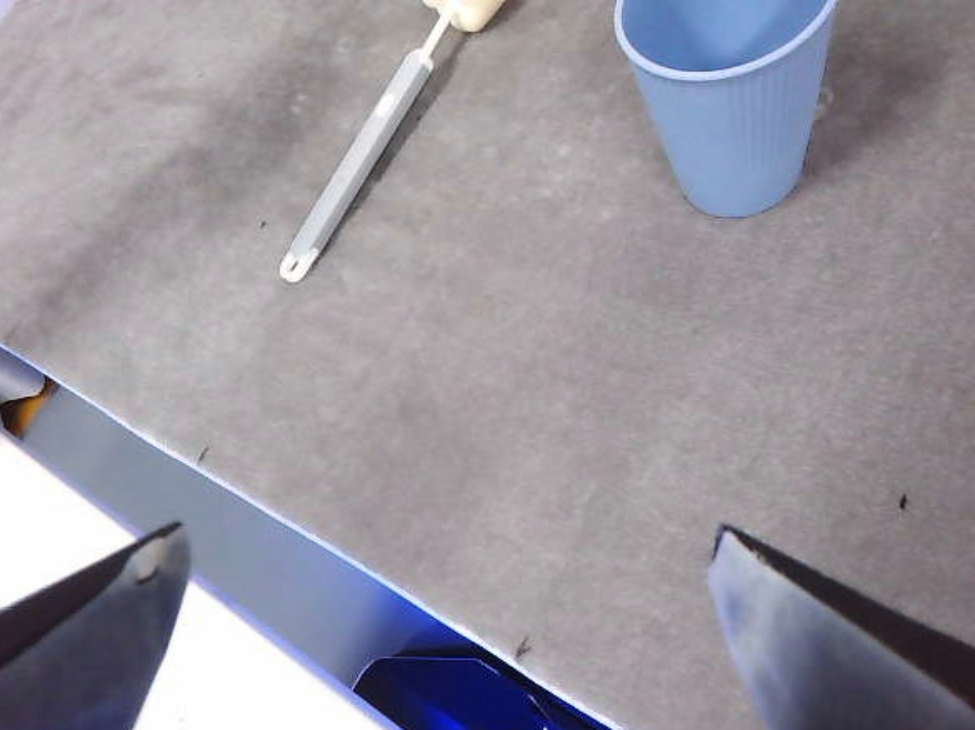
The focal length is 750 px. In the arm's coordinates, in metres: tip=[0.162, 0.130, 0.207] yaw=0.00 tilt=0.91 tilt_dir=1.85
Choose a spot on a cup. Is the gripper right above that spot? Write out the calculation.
Cup: at (750, 129)
Going straight down, the gripper lands at: (621, 689)
Error right in the image ≈ 0.082 m
Error up in the image ≈ 0.194 m
Image right, in the arm's axes = (cos(yaw), sin(yaw)) = (cos(0.00), sin(0.00)) = (1.000, 0.000)
Image up, in the arm's axes = (-sin(yaw), cos(yaw)) = (0.000, 1.000)
Move = error right * image right + error up * image up = 0.082 * (1.000, 0.000) + 0.194 * (0.000, 1.000) = (0.082, 0.194) m
New position = tip + move = (0.162, 0.130) + (0.082, 0.194) = (0.244, 0.324) m
Length of the move = sqrt(0.082^2 + 0.194^2) = 0.211 m
Lined up (within 0.02 m)? 0.211 >= 0.02, so no
